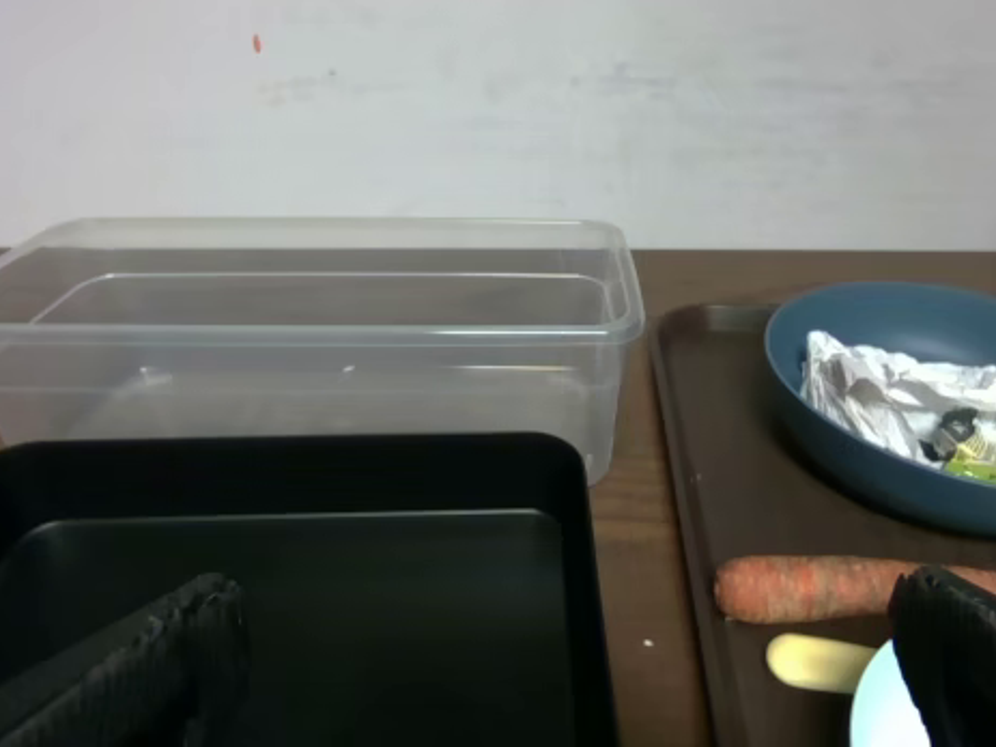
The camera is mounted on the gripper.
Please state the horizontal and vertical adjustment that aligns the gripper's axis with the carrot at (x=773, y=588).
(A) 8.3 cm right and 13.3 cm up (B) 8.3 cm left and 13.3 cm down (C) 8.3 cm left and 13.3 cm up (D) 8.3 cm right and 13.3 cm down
D
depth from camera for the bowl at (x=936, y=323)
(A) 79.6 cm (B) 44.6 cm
B
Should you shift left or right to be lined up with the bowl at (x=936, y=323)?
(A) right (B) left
A
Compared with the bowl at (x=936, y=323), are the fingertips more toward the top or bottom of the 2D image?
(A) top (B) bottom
B
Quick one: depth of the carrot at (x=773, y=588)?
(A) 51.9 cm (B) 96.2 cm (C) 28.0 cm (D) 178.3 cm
C
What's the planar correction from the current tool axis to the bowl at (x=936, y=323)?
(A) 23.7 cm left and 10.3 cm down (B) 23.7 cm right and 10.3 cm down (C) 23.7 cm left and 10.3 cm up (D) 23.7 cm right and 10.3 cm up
B
